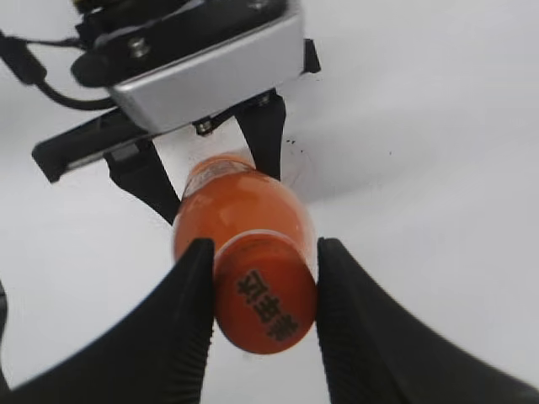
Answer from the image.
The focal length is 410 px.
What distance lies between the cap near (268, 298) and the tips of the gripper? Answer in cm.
1.4 cm
